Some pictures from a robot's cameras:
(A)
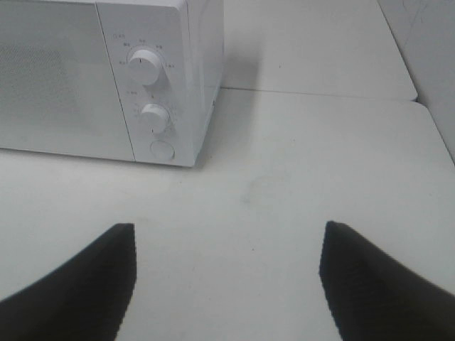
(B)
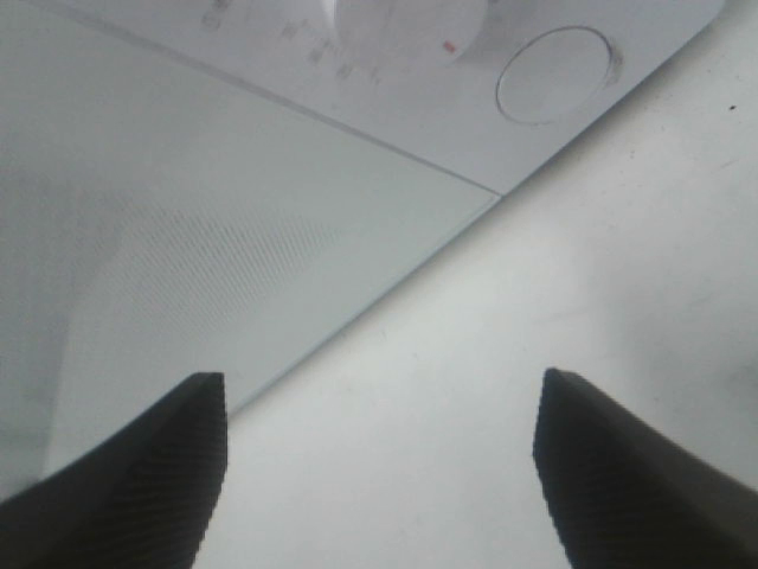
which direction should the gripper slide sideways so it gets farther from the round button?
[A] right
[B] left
B
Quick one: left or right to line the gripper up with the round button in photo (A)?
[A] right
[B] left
B
